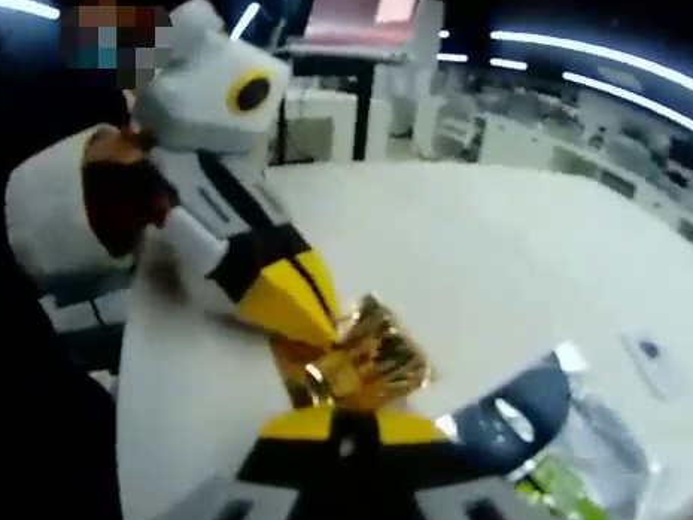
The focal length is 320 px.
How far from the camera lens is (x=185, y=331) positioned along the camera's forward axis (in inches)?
6.14

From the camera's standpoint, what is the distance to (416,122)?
3561 millimetres

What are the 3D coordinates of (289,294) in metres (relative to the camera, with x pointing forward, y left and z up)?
(0.140, 0.026, -0.015)

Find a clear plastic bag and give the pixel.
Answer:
(616,456)

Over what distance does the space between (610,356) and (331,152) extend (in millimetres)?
1914

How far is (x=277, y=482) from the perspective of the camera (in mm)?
61

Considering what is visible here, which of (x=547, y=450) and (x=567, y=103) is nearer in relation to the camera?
(x=547, y=450)

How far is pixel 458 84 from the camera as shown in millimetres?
4185

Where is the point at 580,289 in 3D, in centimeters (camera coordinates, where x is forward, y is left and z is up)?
(22.3, -21.0, -2.4)

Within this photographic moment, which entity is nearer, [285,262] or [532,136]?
[285,262]

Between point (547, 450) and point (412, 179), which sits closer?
point (547, 450)

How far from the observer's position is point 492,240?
0.925 feet

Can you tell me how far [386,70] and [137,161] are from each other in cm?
462.8

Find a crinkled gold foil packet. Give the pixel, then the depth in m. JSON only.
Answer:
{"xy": [368, 352], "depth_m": 0.141}

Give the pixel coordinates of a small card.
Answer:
(650, 352)

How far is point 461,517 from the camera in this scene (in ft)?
0.146

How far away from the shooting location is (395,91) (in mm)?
4011

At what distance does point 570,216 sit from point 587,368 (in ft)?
1.110

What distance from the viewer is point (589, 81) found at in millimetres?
2879

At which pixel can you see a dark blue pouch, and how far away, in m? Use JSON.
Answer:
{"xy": [516, 408], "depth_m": 0.125}

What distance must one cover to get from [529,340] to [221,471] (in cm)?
18.5
